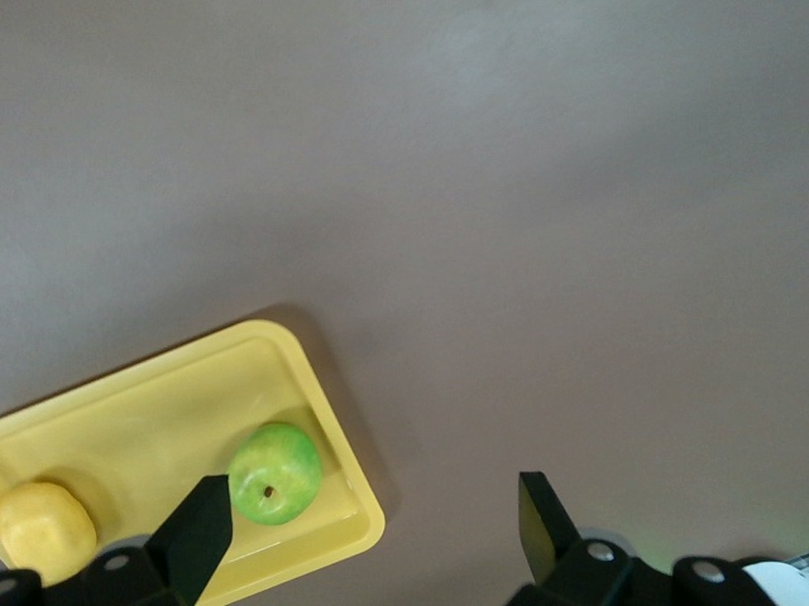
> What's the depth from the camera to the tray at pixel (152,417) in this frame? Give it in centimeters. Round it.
44 cm
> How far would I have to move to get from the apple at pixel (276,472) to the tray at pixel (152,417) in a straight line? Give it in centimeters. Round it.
14 cm
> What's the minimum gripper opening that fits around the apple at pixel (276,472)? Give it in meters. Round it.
0.08 m
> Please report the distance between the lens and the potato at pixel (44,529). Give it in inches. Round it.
16 in
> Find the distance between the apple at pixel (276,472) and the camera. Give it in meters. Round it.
0.40 m
